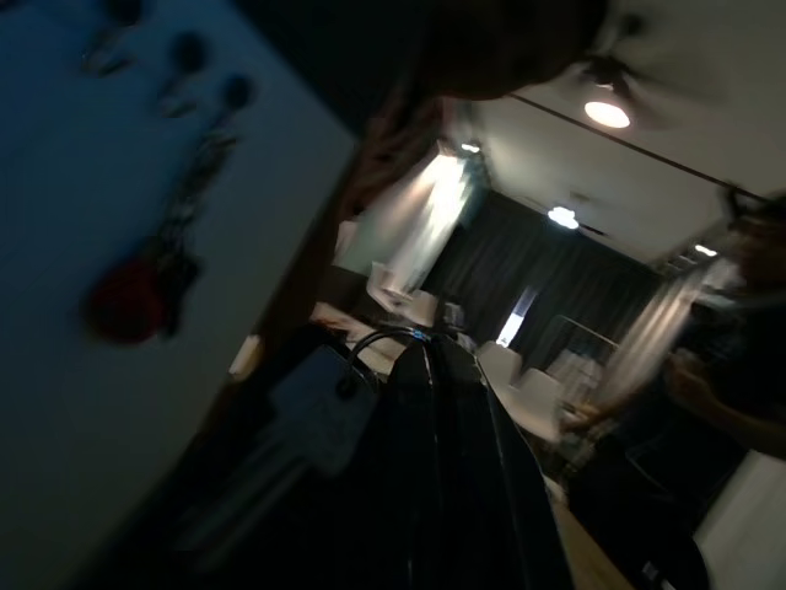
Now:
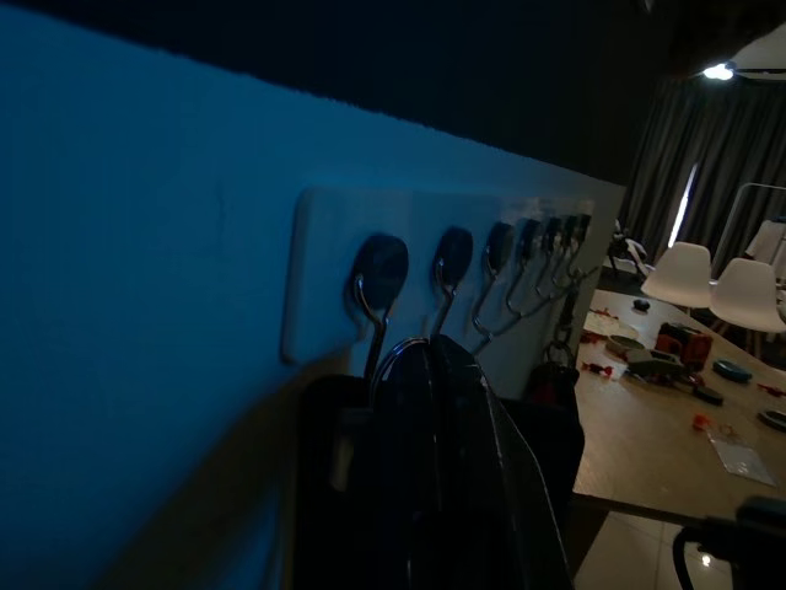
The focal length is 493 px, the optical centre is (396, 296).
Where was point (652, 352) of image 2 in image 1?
hidden
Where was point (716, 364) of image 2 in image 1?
hidden
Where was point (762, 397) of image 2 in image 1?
hidden
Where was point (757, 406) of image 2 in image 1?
hidden
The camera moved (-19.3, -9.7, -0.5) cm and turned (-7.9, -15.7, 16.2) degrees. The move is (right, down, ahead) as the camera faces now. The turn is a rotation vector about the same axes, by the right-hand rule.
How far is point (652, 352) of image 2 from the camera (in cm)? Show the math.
Same point in image 1: hidden, so can't triangulate
Depth ~ 90.4 cm
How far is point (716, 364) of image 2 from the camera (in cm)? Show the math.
Same point in image 1: hidden, so can't triangulate
Depth ~ 94.5 cm
